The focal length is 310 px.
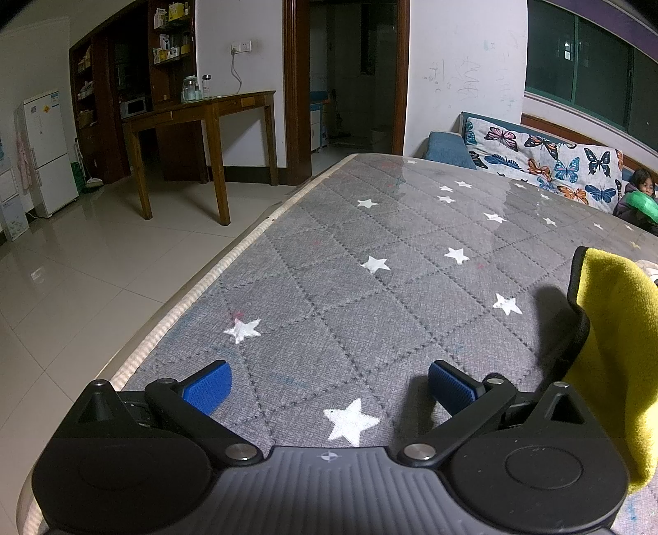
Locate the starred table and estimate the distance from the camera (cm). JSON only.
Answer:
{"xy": [370, 288], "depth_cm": 22.1}

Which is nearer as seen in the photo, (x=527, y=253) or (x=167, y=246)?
(x=527, y=253)

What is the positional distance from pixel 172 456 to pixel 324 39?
4.408 metres

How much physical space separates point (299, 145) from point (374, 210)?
83.39 inches

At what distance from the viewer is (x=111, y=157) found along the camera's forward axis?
2.624 meters

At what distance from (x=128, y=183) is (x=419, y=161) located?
342.0 cm

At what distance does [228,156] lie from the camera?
2298 millimetres

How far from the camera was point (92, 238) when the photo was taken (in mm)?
1710

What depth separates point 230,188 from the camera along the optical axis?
226.4 cm

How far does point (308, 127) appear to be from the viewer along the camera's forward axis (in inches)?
87.63

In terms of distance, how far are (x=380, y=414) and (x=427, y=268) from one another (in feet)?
0.455

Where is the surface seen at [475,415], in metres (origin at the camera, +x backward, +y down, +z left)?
(-0.076, 0.035, -0.040)

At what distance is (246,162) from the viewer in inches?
90.03

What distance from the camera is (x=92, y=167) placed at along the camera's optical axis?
106.99 inches

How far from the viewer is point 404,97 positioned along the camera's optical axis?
168.5 centimetres

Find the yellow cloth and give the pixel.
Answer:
(617,350)

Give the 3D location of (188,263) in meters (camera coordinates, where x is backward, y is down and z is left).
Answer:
(-1.419, -0.141, 0.727)

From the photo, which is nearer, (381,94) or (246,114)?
(246,114)

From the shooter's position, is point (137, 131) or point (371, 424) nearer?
point (371, 424)
